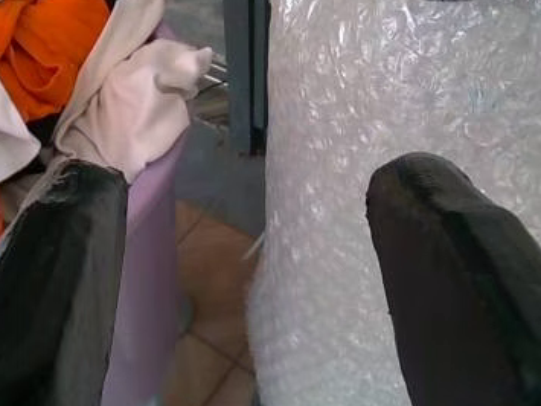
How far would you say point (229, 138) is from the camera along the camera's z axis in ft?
3.89

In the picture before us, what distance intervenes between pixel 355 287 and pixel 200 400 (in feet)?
2.25

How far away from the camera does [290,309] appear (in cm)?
28.6

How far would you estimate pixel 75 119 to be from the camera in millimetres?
361

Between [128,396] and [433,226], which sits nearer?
[433,226]

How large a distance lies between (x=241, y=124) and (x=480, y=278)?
1065 mm

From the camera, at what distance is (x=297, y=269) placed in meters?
0.27

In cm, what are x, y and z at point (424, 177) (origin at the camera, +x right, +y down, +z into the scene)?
(2.3, -0.4, 9.5)

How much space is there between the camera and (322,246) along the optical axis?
25.1 centimetres

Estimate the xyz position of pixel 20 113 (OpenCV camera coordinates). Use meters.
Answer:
(-0.144, -0.051, 0.340)

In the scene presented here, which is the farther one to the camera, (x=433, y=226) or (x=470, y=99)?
(x=470, y=99)

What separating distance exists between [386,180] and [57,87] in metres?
0.29

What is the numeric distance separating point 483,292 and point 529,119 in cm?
11.4

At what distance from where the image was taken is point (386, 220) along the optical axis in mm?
103

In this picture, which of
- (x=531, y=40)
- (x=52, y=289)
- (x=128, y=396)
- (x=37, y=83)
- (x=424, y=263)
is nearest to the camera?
(x=52, y=289)

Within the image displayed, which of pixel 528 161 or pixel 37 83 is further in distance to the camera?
pixel 37 83

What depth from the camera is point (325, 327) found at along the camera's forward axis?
0.905 ft

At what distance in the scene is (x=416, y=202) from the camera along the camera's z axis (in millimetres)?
90

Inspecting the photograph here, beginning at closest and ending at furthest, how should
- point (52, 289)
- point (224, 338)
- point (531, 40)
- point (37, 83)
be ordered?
point (52, 289) → point (531, 40) → point (37, 83) → point (224, 338)

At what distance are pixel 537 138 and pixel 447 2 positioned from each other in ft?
0.14

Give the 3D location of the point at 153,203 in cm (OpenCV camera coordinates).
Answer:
(-6.5, 0.0, 33.9)

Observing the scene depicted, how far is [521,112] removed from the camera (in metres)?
0.17

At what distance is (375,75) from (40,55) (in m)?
0.24
